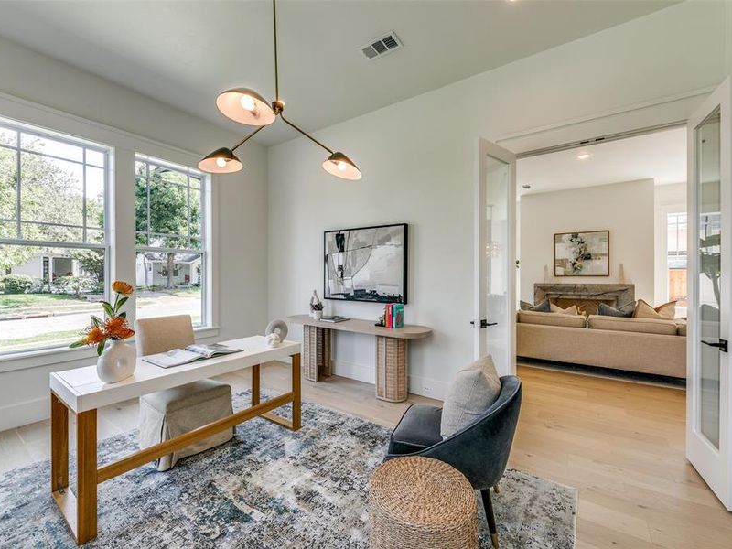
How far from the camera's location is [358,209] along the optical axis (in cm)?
416

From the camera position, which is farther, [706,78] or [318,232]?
[318,232]

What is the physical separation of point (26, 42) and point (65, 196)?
1.28 meters

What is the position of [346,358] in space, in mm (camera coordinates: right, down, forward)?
(-257, 1086, 4275)

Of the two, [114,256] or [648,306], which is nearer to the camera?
[114,256]

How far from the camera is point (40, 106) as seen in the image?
2914 millimetres

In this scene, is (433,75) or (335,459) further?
(433,75)

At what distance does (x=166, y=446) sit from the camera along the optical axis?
1.96m

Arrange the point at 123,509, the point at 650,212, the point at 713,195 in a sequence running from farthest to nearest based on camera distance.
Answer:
1. the point at 650,212
2. the point at 713,195
3. the point at 123,509

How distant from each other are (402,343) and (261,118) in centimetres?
242

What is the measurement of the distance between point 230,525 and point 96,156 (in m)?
3.66

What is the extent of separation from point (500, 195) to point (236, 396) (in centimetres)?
330

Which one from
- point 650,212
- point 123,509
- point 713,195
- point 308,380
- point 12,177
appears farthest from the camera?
point 650,212

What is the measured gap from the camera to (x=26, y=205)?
2.94 m

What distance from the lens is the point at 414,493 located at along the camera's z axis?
4.26ft

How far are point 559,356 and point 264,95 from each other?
4861 mm

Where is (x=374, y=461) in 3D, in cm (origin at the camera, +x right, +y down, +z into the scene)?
(6, 131, 230)

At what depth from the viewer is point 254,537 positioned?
166 cm

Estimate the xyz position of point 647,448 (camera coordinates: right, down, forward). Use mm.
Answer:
(2131, 1322, 2524)

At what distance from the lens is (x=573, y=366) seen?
4615 millimetres

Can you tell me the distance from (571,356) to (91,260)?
5720 millimetres

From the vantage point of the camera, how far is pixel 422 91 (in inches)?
141

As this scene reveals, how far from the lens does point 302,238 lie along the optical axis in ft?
15.4
